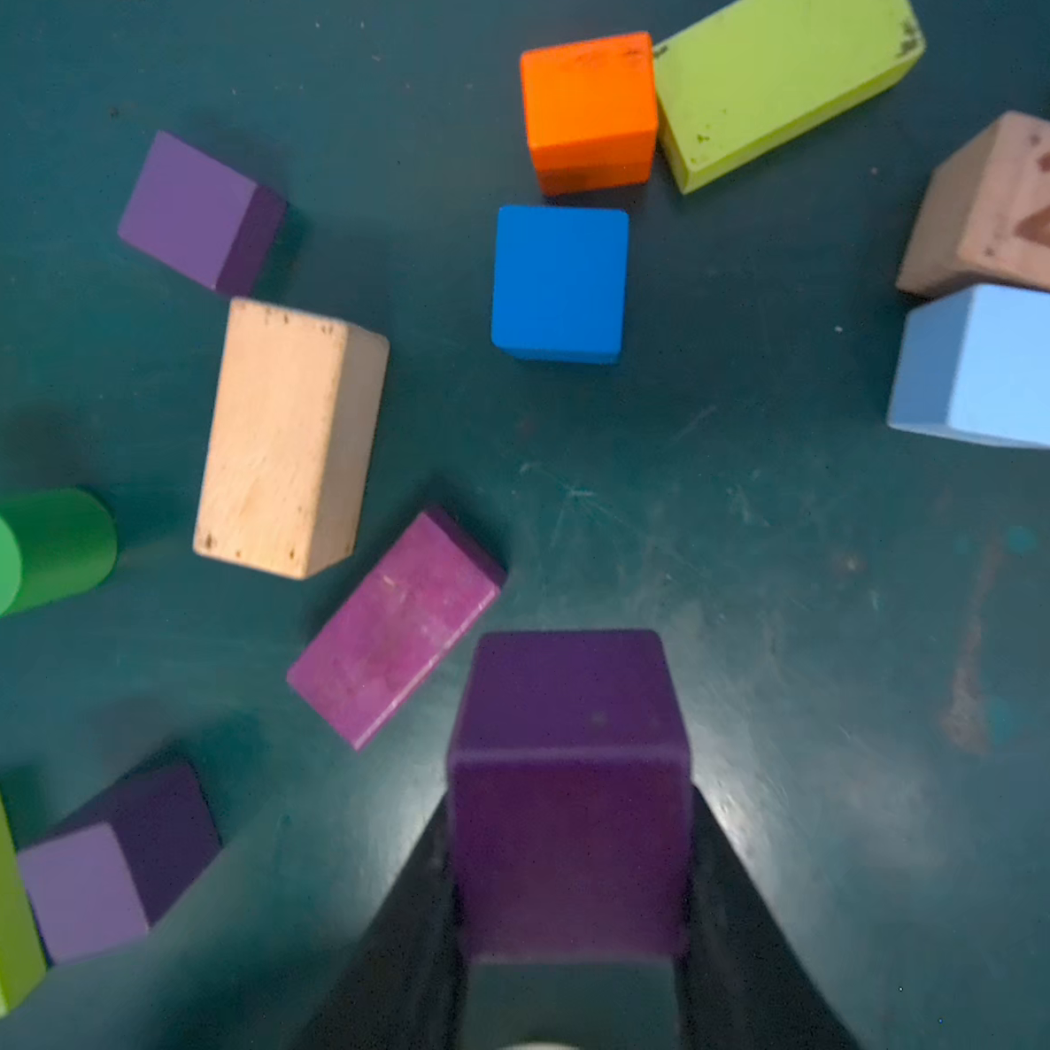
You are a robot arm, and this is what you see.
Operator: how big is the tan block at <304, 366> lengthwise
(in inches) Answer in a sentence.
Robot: In real life, the tan block at <304, 366> is about 2.3 in long.
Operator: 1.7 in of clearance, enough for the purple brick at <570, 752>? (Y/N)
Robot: Y
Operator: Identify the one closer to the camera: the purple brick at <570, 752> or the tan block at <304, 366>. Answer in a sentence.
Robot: Comparing the purple brick at <570, 752> with the tan block at <304, 366>, the nearer to the camera is the purple brick.
